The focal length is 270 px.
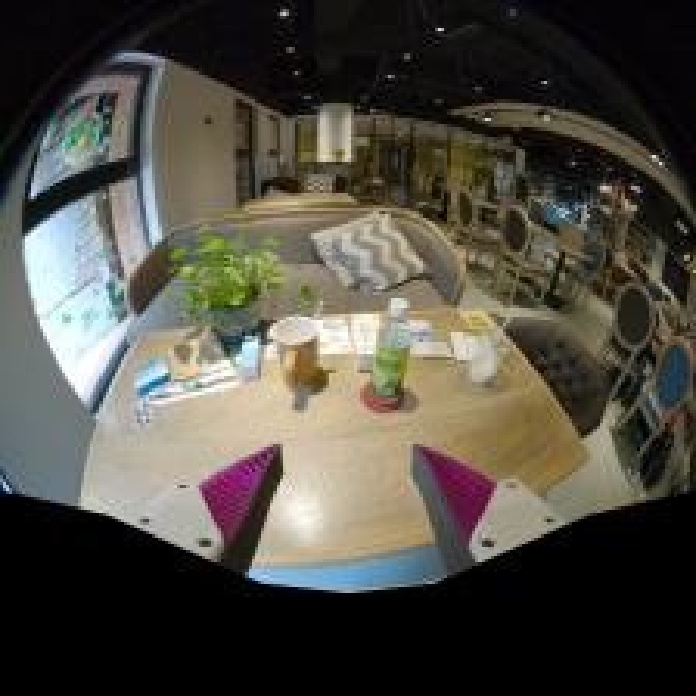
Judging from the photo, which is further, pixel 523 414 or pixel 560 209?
pixel 560 209

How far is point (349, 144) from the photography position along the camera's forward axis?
4.02m

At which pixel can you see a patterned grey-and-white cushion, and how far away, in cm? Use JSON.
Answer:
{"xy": [374, 250], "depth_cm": 135.2}

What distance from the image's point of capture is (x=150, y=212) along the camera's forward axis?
129.8 cm

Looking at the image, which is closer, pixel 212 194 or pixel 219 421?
pixel 219 421

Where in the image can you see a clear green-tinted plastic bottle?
(389,355)

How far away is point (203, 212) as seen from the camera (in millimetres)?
2100

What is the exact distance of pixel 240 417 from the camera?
0.50m

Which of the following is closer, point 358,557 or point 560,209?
point 358,557

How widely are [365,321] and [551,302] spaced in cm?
298.1

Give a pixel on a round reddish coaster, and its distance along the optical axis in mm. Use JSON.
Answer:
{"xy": [377, 405], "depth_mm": 541}

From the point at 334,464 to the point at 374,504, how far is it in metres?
0.10

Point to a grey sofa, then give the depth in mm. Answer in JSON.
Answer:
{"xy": [312, 243], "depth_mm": 1512}

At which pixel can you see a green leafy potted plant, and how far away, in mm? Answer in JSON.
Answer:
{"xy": [225, 281], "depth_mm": 542}

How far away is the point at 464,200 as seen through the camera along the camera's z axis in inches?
100.40

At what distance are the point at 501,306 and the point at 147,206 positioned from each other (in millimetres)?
3169

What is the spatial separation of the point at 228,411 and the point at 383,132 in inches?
250.31

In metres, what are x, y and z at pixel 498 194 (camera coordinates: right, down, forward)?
(3.685, -3.769, 5.152)

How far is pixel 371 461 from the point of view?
17.40 inches

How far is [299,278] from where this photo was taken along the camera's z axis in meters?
1.42

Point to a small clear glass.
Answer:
[480, 358]

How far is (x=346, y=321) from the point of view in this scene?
76.3 centimetres

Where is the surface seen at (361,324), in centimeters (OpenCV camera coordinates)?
(3.0, -5.4, 66.5)
